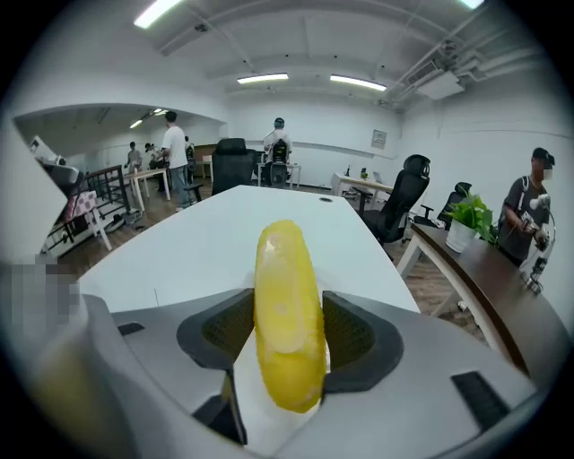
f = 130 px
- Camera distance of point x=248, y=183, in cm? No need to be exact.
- ~140cm.
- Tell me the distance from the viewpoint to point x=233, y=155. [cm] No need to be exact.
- ~128cm.
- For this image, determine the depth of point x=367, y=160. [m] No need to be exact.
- ~3.75m.
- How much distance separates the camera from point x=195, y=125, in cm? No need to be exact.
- ~369cm.
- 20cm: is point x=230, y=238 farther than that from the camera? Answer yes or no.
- Yes.
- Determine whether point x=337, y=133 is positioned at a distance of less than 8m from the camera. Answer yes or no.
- Yes.
